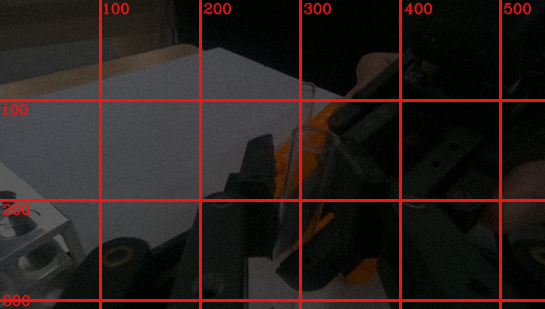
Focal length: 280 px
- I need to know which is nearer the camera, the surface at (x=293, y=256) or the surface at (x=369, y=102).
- The surface at (x=293, y=256)
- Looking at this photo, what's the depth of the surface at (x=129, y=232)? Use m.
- Roughly 0.238m
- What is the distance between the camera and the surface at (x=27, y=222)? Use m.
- Roughly 0.151m
